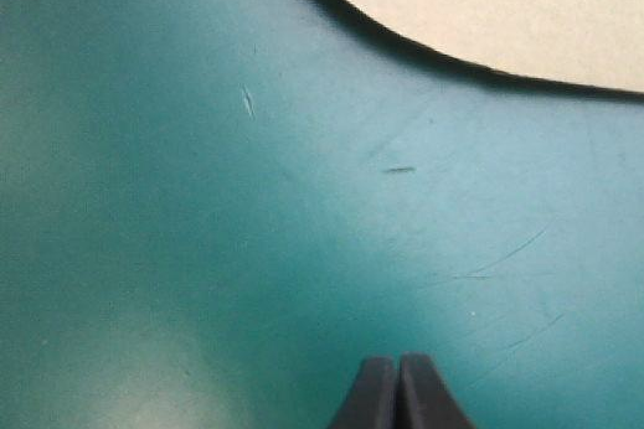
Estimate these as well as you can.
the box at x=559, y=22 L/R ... Right
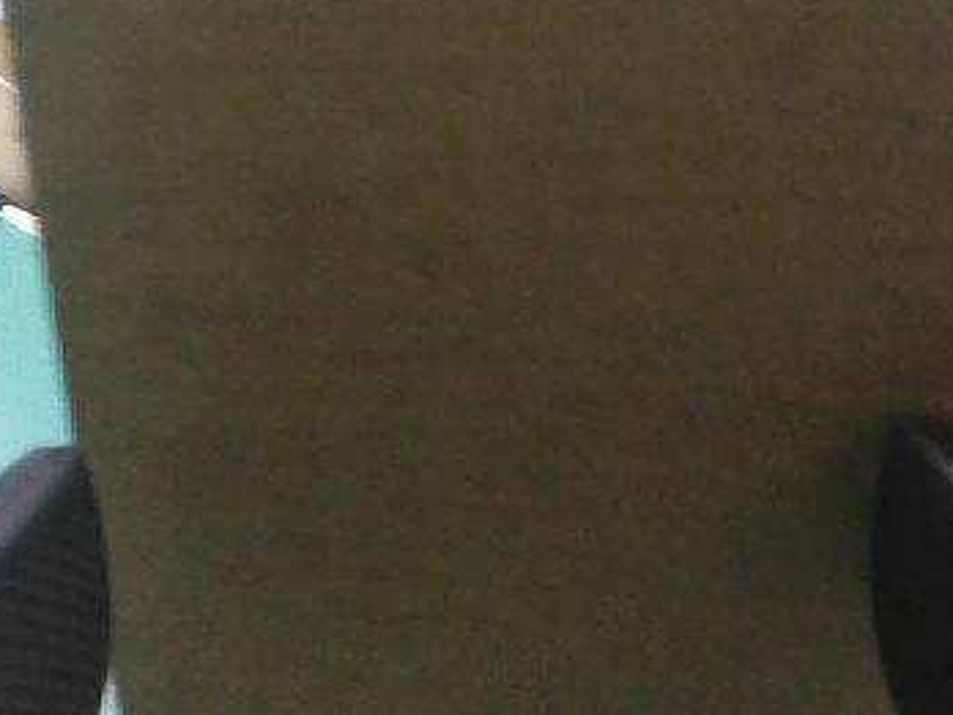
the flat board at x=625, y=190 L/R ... Right
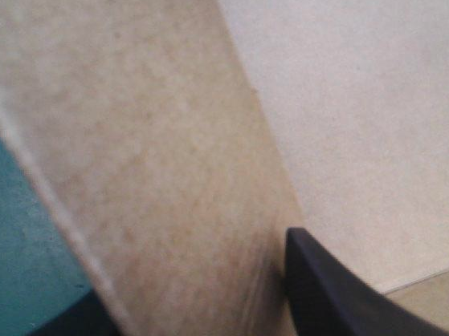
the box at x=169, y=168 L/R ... Left
